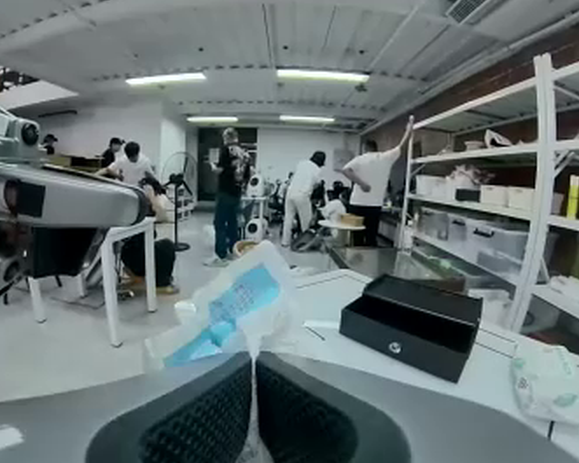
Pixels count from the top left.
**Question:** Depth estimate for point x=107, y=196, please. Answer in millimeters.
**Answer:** About 142 millimeters.

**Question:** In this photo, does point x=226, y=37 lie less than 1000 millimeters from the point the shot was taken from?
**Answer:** No.

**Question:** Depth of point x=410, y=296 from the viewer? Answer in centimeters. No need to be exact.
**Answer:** About 57 centimeters.

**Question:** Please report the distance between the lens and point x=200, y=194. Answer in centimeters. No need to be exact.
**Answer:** About 542 centimeters.

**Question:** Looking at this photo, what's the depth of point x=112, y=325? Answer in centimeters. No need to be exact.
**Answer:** About 138 centimeters.

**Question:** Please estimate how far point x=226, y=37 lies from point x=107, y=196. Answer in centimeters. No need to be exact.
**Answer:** About 369 centimeters.

